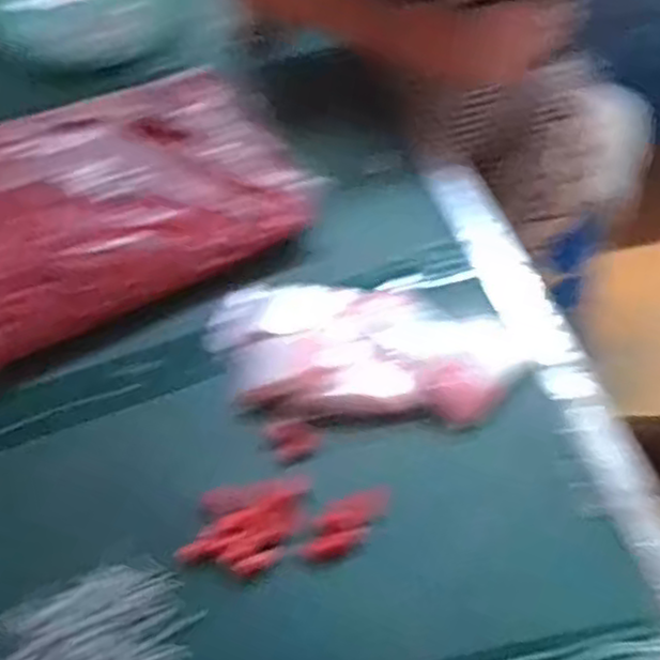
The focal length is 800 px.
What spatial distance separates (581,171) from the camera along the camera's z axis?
1.136 m

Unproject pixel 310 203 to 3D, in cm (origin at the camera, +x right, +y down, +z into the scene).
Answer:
(-1.8, -12.3, 78.8)

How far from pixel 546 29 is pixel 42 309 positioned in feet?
2.115

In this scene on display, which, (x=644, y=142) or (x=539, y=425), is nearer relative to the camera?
(x=539, y=425)

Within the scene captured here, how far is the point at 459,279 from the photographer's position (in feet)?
2.412

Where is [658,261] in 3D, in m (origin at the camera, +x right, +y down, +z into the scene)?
(0.768, -0.159, 1.834)

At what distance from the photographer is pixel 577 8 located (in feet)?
3.240

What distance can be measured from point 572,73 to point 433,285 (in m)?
0.467

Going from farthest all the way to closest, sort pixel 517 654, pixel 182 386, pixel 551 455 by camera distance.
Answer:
pixel 182 386, pixel 551 455, pixel 517 654

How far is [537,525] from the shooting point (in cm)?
56.7

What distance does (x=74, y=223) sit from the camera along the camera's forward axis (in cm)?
73.6

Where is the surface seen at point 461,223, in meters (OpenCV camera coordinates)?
(0.130, -0.105, 0.785)

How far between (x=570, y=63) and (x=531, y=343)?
507 mm

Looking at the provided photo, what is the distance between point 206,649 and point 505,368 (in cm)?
31.1

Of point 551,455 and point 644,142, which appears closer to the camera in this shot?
point 551,455

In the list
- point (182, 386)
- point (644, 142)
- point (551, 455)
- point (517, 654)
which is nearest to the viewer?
point (517, 654)

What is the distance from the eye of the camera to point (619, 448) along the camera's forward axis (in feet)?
1.935

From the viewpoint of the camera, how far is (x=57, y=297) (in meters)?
0.727

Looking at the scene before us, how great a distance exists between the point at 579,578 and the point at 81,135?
0.638m

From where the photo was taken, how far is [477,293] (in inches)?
28.55

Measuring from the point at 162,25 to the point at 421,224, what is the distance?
596mm

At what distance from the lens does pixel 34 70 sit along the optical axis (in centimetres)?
115.8
